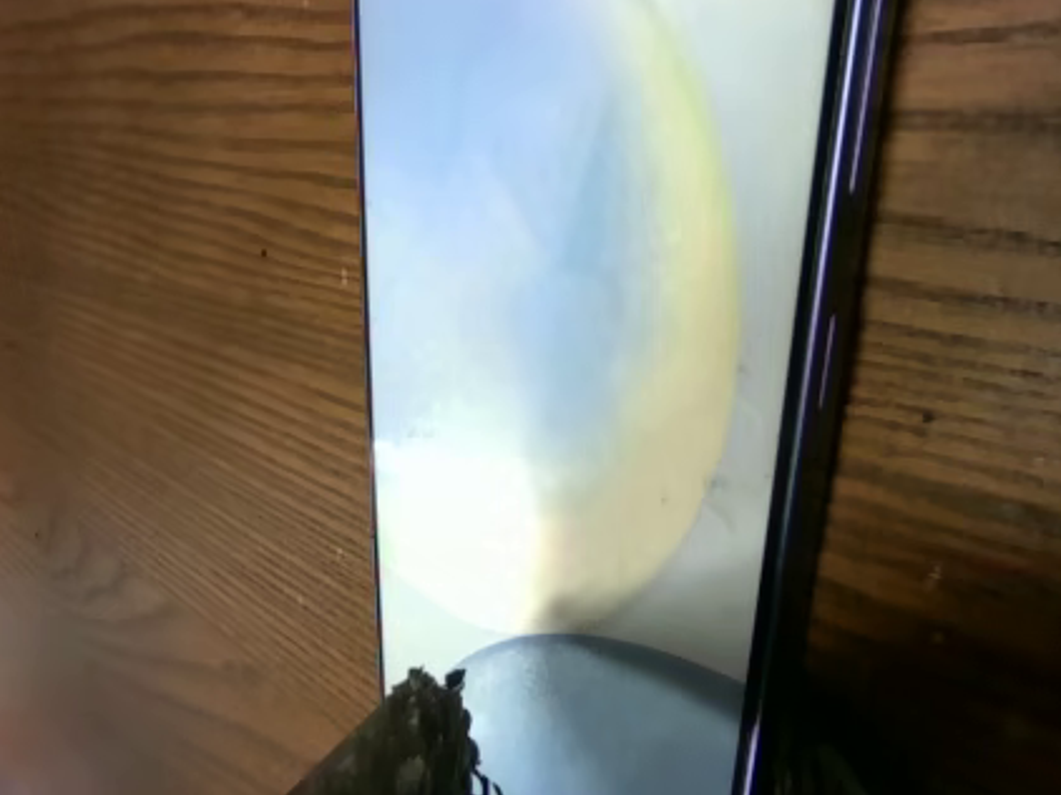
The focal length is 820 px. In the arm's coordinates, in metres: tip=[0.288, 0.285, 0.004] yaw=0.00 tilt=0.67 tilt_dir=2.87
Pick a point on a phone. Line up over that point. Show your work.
Phone: pixel (622, 116)
Where the gripper would land: (676, 688)
Error right in the picture ≈ -0.008 m
Error up in the picture ≈ 0.068 m
Picture right, in the arm's axes = (cos(yaw), sin(yaw)) = (cos(0.00), sin(0.00)) = (1.000, 0.000)
Picture up, in the arm's axes = (-sin(yaw), cos(yaw)) = (0.000, 1.000)
Move = error right × picture right + error up × picture up = -0.008 × (1.000, 0.000) + 0.068 × (0.000, 1.000) = (-0.008, 0.068) m
Goal = tip + move = (0.288, 0.285) + (-0.008, 0.068) = (0.280, 0.353) m
Length of the move = √((-0.008)² + 0.068²) = 0.068 m
Lined up to begin with (within 0.02 m)? 0.068 ≥ 0.02, so no
